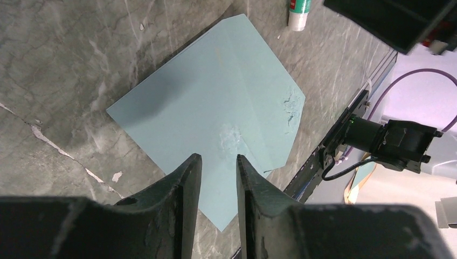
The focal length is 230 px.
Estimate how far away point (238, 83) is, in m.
0.224
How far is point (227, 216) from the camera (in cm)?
29.8
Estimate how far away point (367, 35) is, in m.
0.420
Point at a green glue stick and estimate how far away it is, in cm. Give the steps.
Position in the image: (299, 13)
Opposite edges: (289, 14), (306, 15)
Size in the image = sqrt((306 - 289)^2 + (15 - 14)^2) = 17 px
Real size ≈ 1.8 cm
Distance from the camera = focal length * real size / size in the image = 230 * 1.8 / 17 = 24.4 cm
